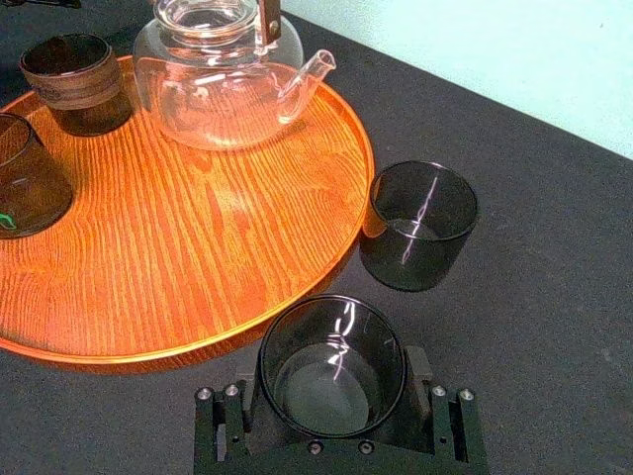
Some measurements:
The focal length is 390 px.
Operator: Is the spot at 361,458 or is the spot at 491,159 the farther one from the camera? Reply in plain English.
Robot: It's the spot at 491,159.
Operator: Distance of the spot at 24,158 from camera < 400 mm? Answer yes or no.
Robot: Yes.
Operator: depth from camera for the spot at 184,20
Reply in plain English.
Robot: Somewhere near 281 mm.
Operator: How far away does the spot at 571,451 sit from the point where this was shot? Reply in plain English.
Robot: About 201 mm.
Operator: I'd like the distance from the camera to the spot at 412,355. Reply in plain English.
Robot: It's roughly 173 mm from the lens.
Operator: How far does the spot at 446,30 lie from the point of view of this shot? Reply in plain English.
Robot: Estimated at 389 mm.
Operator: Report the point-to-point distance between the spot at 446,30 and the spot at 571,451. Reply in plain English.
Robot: I get 374 mm.
